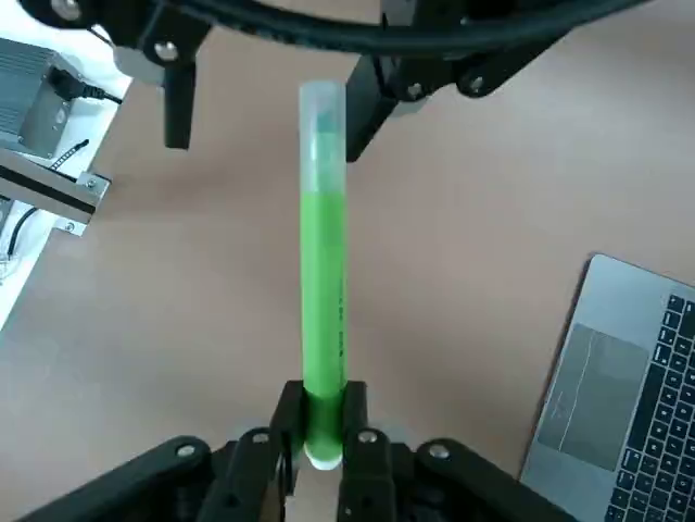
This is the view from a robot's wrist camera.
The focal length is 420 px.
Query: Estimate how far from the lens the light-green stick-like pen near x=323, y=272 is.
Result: 137mm
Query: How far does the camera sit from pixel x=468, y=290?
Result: 479mm
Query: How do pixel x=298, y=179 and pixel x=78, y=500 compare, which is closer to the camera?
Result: pixel x=78, y=500
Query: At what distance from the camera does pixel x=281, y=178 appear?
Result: 505mm
